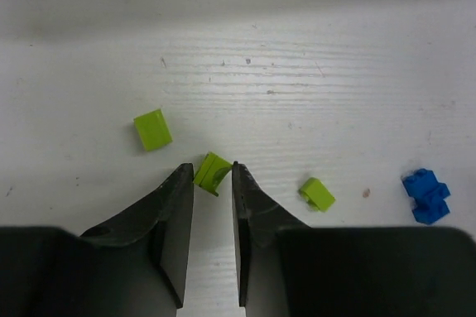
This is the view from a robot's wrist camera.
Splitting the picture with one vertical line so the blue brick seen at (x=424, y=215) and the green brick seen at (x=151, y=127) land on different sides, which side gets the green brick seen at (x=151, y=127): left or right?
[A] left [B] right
A
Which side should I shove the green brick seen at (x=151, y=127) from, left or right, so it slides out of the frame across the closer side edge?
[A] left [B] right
B
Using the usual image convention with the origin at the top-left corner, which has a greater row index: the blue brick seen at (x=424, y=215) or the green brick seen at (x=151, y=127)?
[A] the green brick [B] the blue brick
B
